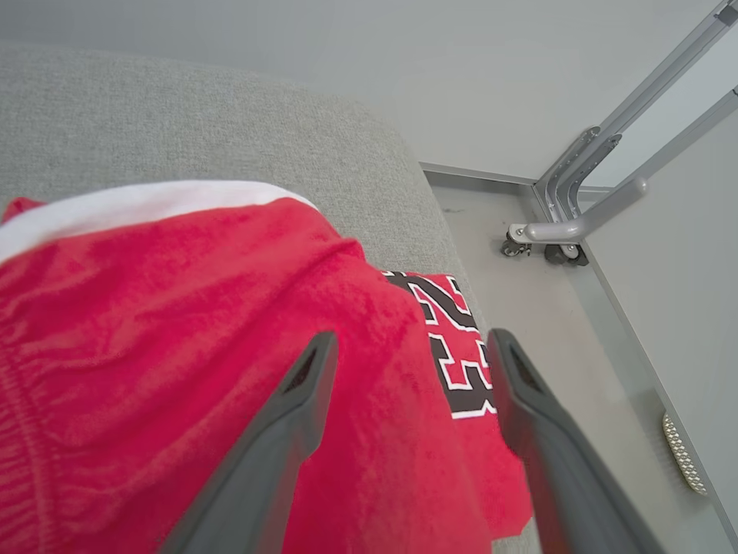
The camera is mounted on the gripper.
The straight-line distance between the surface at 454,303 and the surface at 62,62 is 25.8 centimeters.
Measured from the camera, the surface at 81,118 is 21.0 centimeters away.
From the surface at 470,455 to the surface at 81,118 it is 25.3 centimeters.
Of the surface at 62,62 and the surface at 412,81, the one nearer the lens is the surface at 62,62.
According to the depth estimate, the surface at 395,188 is 26.9 centimeters from the camera.
